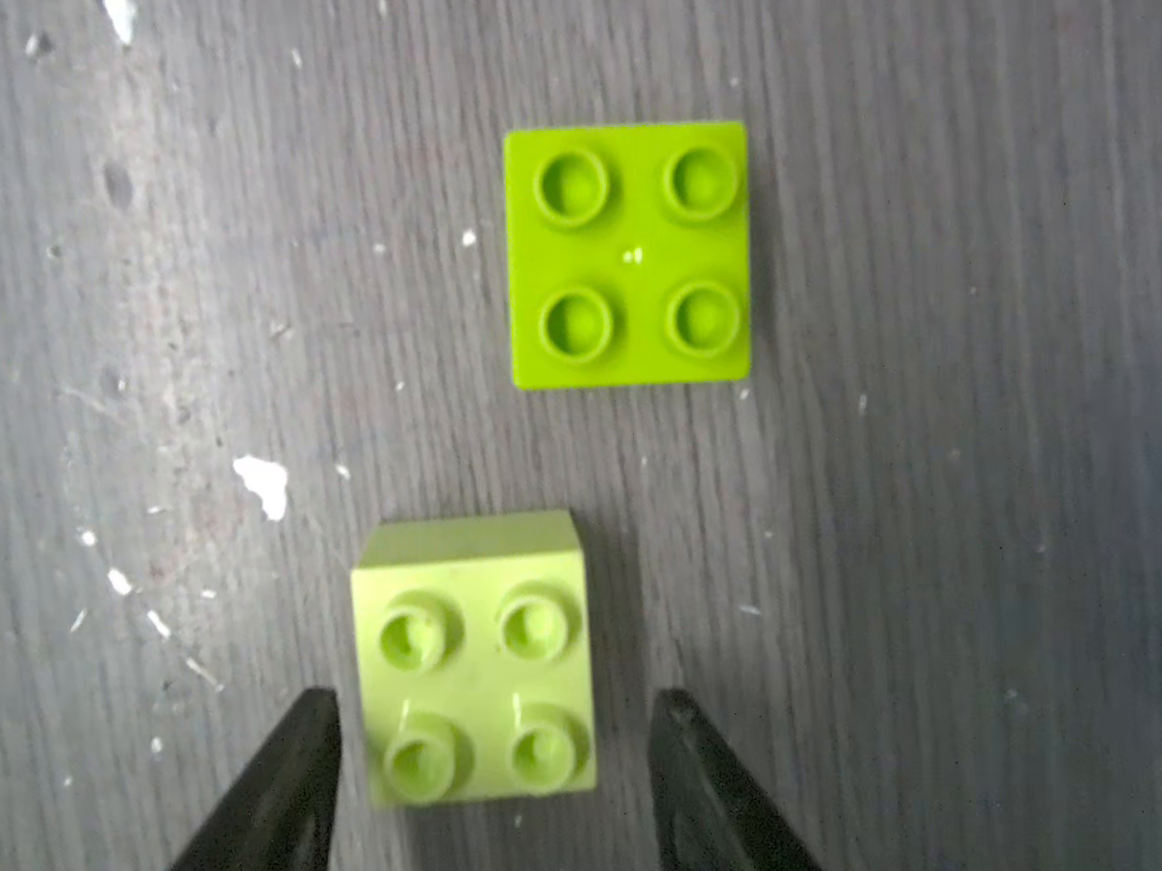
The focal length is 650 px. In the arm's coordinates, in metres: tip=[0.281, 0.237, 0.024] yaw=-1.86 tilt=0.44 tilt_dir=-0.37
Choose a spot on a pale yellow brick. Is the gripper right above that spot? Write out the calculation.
Pale yellow brick: pixel (475, 659)
Spot straight below the gripper: (519, 719)
Error right in the picture: about -0.006 m
Error up in the picture: about 0.012 m
Picture right, in the arm's axes = (cos(yaw), sin(yaw)) = (cos(-1.86), sin(-1.86)) = (-0.285, -0.958)
Picture up, in the arm's axes = (-sin(yaw), cos(yaw)) = (0.958, -0.285)
Move = error right * picture right + error up * picture up = -0.006 * (-0.285, -0.958) + 0.012 * (0.958, -0.285) = (0.013, 0.002) m
New position = tip + move = (0.281, 0.237) + (0.013, 0.002) = (0.294, 0.239) m
Distance to move = sqrt(0.013^2 + 0.002^2) = 0.013 m
Lined up (within 0.02 m)? 0.013 < 0.02, so yes
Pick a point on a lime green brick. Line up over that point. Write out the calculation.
Lime green brick: pixel (624, 253)
Spot straight below the gripper: (519, 719)
Error right in the picture: about 0.014 m
Error up in the picture: about 0.063 m
Picture right, in the arm's axes = (cos(yaw), sin(yaw)) = (cos(-1.86), sin(-1.86)) = (-0.285, -0.958)
Picture up, in the arm's axes = (-sin(yaw), cos(yaw)) = (0.958, -0.285)
Move = error right * picture right + error up * picture up = 0.014 * (-0.285, -0.958) + 0.063 * (0.958, -0.285) = (0.056, -0.031) m
New position = tip + move = (0.281, 0.237) + (0.056, -0.031) = (0.337, 0.206) m
Distance to move = sqrt(0.056^2 + (-0.031)^2) = 0.064 m
Lined up before moving (within 0.02 m)? 0.064 >= 0.02, so no
